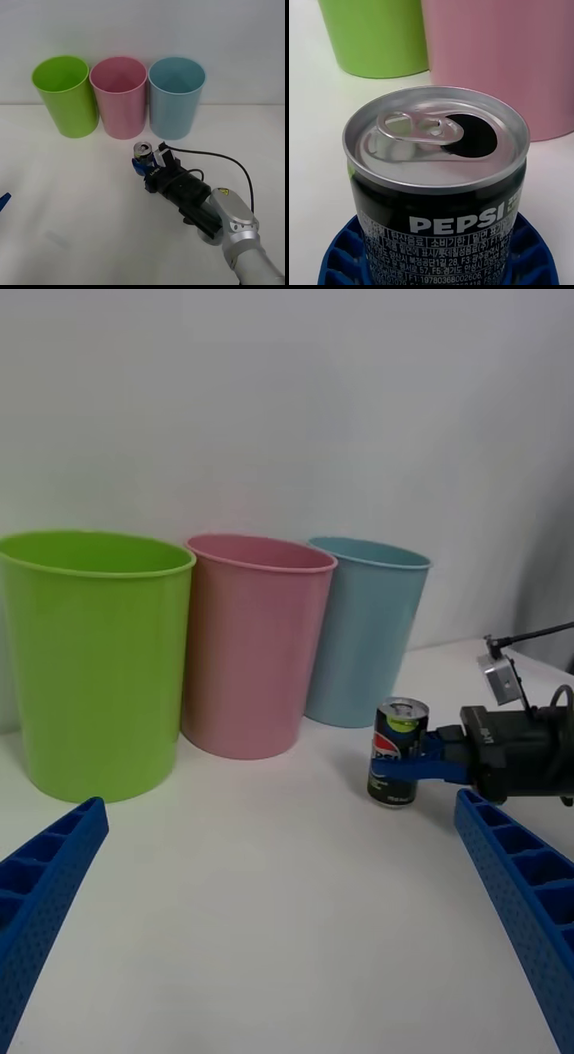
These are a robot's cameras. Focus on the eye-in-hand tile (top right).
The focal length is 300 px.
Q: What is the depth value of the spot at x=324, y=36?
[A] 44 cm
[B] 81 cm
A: A
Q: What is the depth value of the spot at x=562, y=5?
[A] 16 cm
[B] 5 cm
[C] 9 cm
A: A
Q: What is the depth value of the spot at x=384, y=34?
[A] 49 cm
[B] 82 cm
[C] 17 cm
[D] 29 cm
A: D
